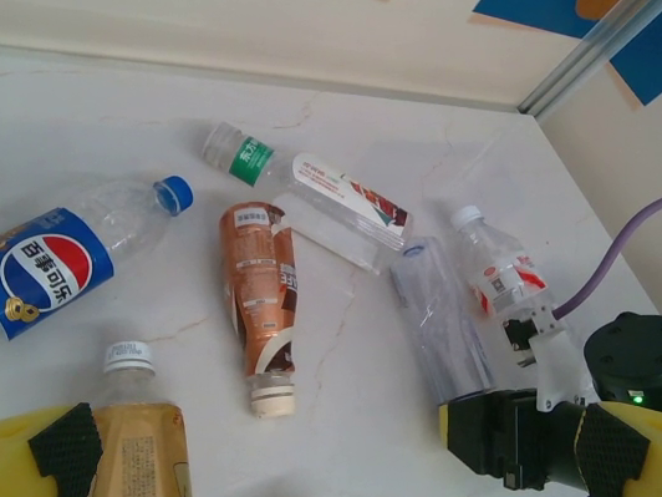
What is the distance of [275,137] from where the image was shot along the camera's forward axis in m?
0.534

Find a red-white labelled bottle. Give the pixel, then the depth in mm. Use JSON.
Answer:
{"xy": [502, 275], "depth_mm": 497}

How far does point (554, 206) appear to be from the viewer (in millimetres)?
712

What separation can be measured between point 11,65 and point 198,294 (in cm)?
27.3

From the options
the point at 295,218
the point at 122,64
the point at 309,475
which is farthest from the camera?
the point at 122,64

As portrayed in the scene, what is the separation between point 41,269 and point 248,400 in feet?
0.562

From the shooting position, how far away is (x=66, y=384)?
1.065ft

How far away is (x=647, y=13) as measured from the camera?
71.1 cm

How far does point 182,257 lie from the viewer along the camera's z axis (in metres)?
0.411

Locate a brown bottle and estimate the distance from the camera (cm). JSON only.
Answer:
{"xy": [258, 290], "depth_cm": 36.7}

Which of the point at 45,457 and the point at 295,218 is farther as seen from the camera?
the point at 295,218

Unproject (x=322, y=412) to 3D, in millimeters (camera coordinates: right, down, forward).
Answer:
(-7, 132, 394)

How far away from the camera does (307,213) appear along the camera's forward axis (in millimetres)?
450

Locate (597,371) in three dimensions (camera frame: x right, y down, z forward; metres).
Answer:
(0.149, 0.069, 0.272)

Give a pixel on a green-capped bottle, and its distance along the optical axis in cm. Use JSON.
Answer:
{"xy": [314, 183], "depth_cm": 43.5}

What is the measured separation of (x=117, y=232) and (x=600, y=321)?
1.879 ft

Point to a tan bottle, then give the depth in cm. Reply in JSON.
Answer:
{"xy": [137, 452], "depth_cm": 26.6}

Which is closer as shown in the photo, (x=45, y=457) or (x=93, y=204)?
(x=45, y=457)

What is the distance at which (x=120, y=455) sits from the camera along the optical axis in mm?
262

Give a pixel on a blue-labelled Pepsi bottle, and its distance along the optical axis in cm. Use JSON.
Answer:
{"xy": [40, 267], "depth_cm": 30.4}

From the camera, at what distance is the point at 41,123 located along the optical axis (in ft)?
1.367

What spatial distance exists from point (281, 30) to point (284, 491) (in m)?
0.470
